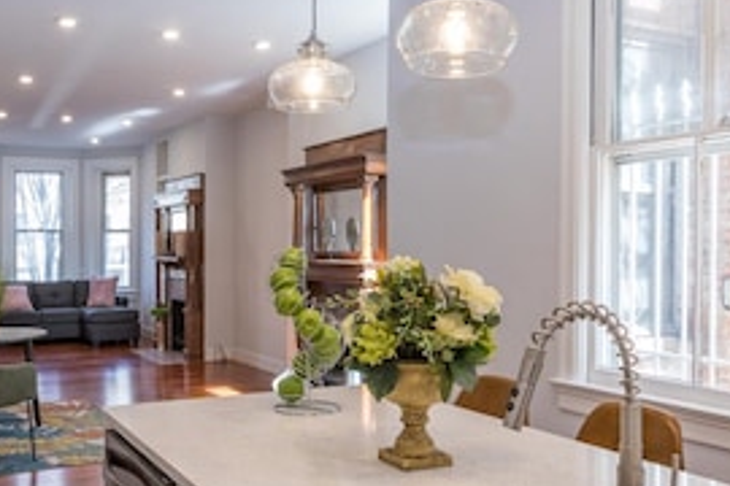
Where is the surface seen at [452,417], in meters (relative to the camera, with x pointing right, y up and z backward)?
(0.25, -0.51, -2.38)

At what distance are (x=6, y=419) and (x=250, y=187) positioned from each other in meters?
3.97

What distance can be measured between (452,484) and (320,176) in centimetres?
549

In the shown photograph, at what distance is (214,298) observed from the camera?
32.1 ft

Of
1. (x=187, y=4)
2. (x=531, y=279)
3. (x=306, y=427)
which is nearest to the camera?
(x=306, y=427)

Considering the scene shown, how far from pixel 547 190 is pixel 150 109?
6.56 m

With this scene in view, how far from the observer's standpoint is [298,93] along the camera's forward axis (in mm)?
3000

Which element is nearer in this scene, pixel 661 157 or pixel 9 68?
pixel 661 157

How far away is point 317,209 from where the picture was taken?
23.7 ft

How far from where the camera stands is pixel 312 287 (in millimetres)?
7128

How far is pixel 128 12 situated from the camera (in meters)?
5.58

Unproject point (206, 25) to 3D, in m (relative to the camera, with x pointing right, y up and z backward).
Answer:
(-1.11, 1.49, -5.88)

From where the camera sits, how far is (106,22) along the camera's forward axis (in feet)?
19.1

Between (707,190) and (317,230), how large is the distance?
449cm

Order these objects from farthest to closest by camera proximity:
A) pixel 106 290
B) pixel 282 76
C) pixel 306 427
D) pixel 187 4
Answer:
pixel 106 290 > pixel 187 4 > pixel 282 76 > pixel 306 427

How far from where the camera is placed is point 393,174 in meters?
4.45

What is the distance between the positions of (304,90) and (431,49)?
26.2 inches

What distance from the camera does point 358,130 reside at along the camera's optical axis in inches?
284

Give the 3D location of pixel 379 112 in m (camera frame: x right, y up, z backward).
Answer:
(0.11, 1.04, -6.84)

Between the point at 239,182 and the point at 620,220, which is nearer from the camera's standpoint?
the point at 620,220

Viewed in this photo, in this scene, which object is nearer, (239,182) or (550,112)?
(550,112)

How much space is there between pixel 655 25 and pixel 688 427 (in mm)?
1531

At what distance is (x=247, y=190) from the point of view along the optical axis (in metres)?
9.53
